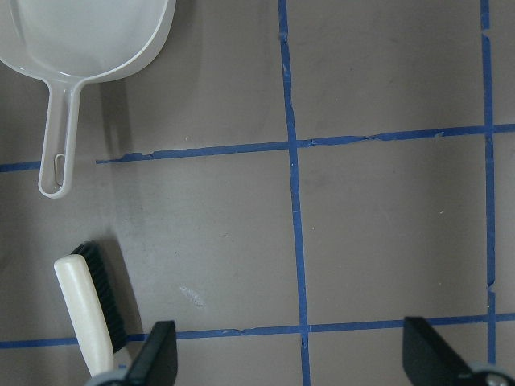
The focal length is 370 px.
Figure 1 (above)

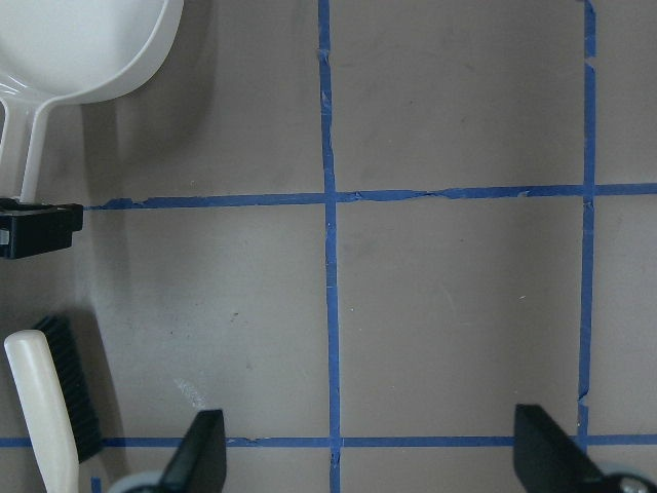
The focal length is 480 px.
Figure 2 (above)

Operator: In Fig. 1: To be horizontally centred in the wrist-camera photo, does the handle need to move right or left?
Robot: right
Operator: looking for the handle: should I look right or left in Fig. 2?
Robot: left
